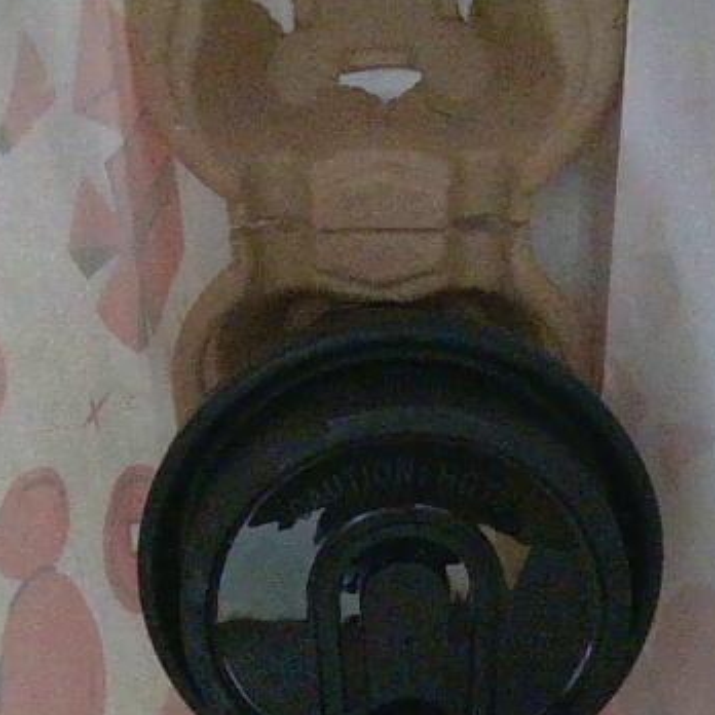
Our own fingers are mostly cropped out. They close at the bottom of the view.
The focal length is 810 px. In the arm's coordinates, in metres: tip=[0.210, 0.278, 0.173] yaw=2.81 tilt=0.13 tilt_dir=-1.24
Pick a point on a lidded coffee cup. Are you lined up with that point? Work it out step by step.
Lidded coffee cup: pixel (401, 566)
Where the gripper would land: (371, 554)
Offset right in the image ≈ 0.004 m
Offset up in the image ≈ -0.002 m
Image right, in the arm's axes = (cos(yaw), sin(yaw)) = (cos(2.81), sin(2.81)) = (-0.946, 0.326)
Image up, in the arm's axes = (-sin(yaw), cos(yaw)) = (-0.326, -0.946)
Move = offset right × image right + offset up × image up = 0.004 × (-0.946, 0.326) + (-0.002) × (-0.326, -0.946) = (-0.003, 0.003) m
New position = tip + move = (0.210, 0.278) + (-0.003, 0.003) = (0.207, 0.281) m
Distance to move = √((-0.003)² + 0.003²) = 0.004 m
Lined up (within 0.02 m)? 0.004 < 0.02, so yes
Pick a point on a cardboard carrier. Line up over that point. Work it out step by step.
Cardboard carrier: pixel (381, 128)
Where the gripper would land: (371, 554)
Offset right in the image ≈ -0.005 m
Offset up in the image ≈ 0.054 m
Image right, in the arm's axes = (cos(yaw), sin(yaw)) = (cos(2.81), sin(2.81)) = (-0.946, 0.326)
Image up, in the arm's axes = (-sin(yaw), cos(yaw)) = (-0.326, -0.946)
Move = offset right × image right + offset up × image up = -0.005 × (-0.946, 0.326) + 0.054 × (-0.326, -0.946) = (-0.013, -0.053) m
New position = tip + move = (0.210, 0.278) + (-0.013, -0.053) = (0.197, 0.225) m
Distance to move = √((-0.013)² + (-0.053)²) = 0.055 m
Lined up before the move (within 0.02 m)? 0.055 ≥ 0.02, so no
